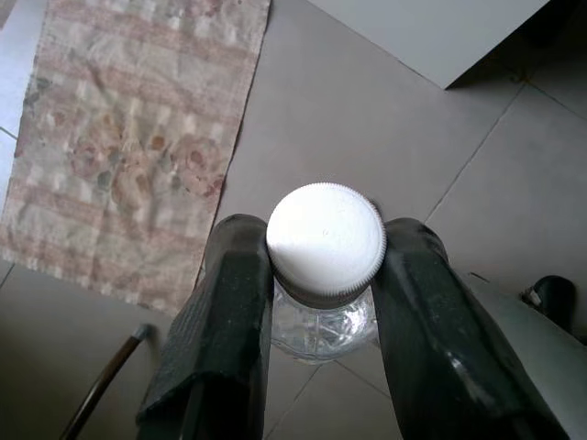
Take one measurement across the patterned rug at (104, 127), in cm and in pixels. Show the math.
Real size ≈ 39.8 cm
Endpoints: (23, 106), (229, 160)
Apparent size = √((229 - 23)² + (160 - 106)²) = 213 px
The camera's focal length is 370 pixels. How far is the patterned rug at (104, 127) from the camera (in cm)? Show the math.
Depth = focal length · real size / apparent size = 370 · 39.8 / 213 = 69.1 cm
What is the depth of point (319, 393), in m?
0.690
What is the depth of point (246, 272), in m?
0.070
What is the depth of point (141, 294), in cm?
68.7
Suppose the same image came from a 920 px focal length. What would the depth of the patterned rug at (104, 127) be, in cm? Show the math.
Depth = focal length · real size / apparent size = 920 · 39.8 / 213 = 171.9 cm
